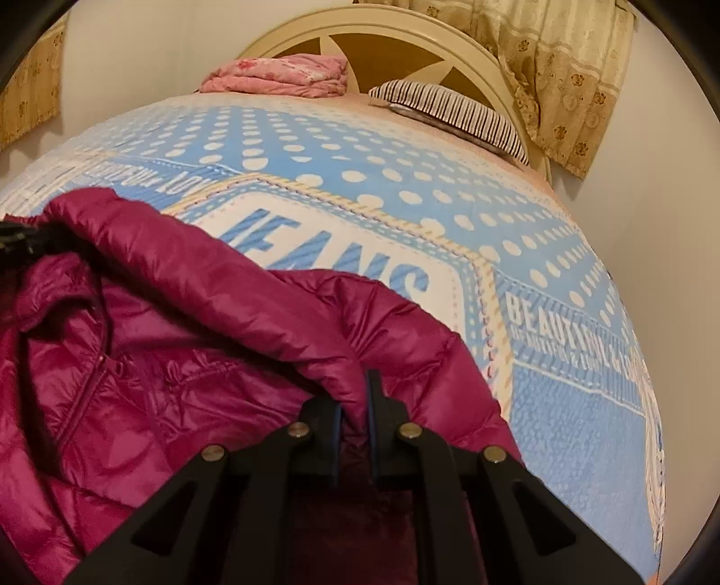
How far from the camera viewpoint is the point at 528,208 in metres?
0.452

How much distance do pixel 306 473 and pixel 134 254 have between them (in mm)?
119

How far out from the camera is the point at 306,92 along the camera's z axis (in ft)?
2.505

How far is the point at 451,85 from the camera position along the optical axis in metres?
0.889

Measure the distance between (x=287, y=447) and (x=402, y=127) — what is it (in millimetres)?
816

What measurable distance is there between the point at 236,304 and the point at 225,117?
58.7cm

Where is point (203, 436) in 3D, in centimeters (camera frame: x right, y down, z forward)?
(-6.1, 5.4, 9.4)

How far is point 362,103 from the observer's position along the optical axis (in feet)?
2.849

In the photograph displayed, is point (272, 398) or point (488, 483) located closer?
point (488, 483)

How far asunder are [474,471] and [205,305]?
0.358ft

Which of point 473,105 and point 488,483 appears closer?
point 488,483

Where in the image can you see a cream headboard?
(405, 27)

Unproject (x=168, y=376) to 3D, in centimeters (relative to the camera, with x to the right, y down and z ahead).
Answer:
(-8.6, 3.3, 10.7)

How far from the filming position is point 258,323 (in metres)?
0.099

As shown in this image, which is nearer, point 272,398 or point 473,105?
point 272,398

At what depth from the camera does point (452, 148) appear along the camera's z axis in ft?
2.019

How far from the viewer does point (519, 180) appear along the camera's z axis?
612 mm

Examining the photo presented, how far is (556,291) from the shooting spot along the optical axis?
0.876 ft
